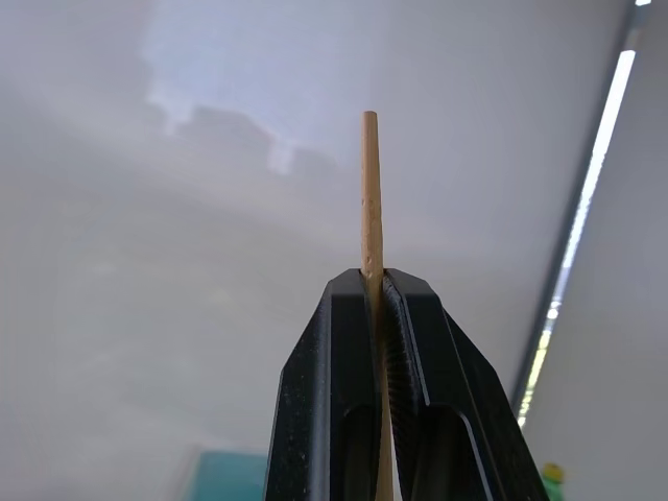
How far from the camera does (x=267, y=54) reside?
0.52 meters

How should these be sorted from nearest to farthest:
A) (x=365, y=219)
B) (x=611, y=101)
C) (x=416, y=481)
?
1. (x=416, y=481)
2. (x=365, y=219)
3. (x=611, y=101)

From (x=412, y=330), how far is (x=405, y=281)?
17 mm

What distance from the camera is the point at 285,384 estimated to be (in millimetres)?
66

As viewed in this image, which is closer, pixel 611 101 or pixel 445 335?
pixel 445 335

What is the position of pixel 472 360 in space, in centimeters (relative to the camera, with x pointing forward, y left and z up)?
(6.8, -2.3, -1.8)

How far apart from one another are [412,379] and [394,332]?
13mm

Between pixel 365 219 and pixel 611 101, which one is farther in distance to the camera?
pixel 611 101

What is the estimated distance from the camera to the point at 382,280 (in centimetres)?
9.2

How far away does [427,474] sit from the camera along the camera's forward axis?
6.5 cm

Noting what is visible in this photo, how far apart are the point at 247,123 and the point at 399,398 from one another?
51.4cm

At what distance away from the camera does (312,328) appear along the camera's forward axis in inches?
2.87

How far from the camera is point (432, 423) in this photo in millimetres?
62

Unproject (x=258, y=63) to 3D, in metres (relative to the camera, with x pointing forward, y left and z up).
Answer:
(0.519, 0.095, 0.239)

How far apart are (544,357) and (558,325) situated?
0.225 ft

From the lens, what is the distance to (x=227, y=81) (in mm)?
514

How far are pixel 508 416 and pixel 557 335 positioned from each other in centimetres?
82.9

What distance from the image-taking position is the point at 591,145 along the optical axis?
2.519ft

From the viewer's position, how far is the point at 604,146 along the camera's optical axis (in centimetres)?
76.1

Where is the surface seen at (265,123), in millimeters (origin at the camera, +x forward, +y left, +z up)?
(538, 89, 168)

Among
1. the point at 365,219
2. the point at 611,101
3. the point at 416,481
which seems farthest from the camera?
the point at 611,101

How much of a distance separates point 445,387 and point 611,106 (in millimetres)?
903
